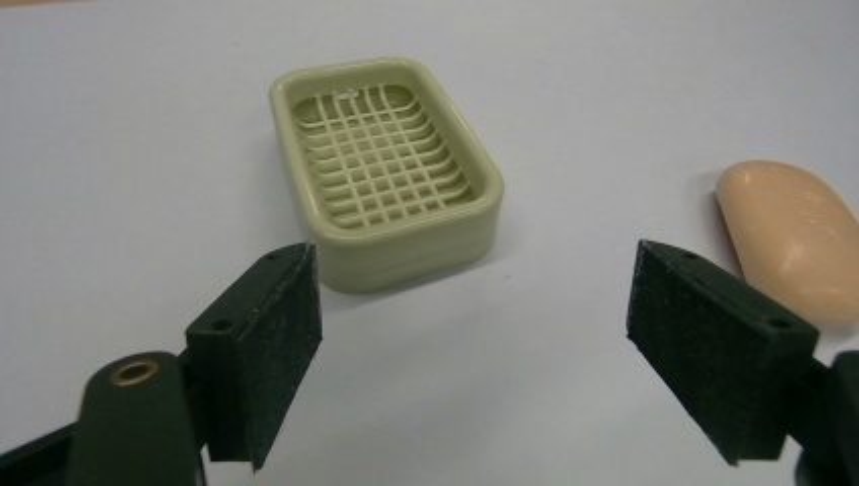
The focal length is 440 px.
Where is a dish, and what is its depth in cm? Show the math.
Position in the image: (385, 167)
Edge pixels: (294, 193), (476, 139)
Apparent size = sqrt((476 - 294)^2 + (193 - 139)^2) = 190 px
True size ≈ 8.5 cm
Depth = focal length * true size / apparent size = 440 * 8.5 / 190 = 19.7 cm
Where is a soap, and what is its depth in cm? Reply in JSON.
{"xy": [801, 237], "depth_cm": 18.7}
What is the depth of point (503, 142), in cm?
25.2
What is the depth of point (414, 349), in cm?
17.2
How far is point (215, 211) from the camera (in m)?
0.208
